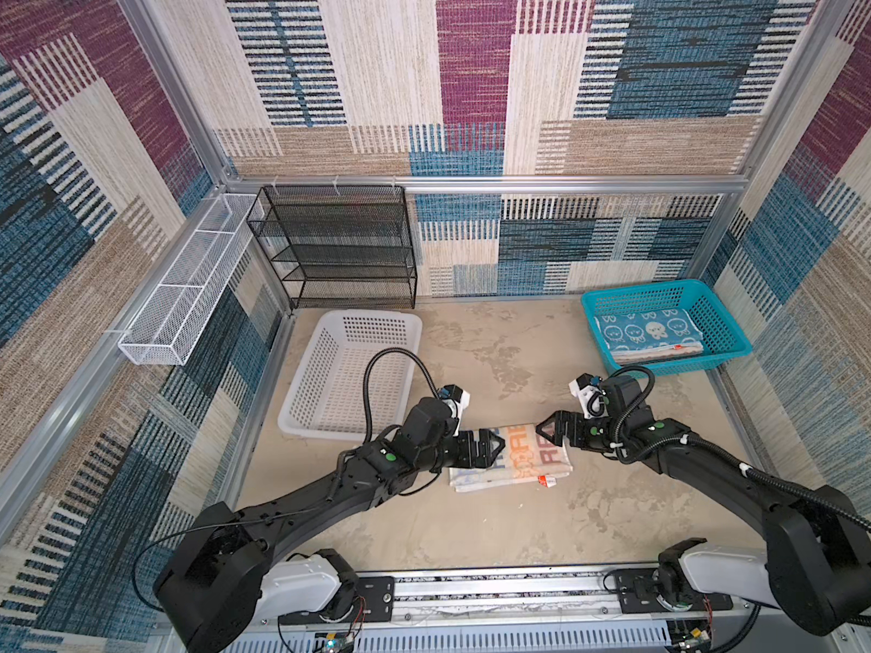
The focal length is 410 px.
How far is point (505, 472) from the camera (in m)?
0.87
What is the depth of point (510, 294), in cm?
127.1
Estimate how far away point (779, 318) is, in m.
0.89
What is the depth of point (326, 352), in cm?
104.7
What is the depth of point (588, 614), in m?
0.74
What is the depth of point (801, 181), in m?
0.82
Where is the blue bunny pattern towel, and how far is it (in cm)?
(655, 333), 109.9 cm
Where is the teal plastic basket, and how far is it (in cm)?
(723, 339), 104.3 cm
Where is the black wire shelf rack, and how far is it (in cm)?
(330, 246), 111.9 cm
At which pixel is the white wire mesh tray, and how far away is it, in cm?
(216, 246), 87.1 cm
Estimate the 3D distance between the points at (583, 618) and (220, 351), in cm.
92.4
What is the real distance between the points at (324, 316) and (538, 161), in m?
0.64
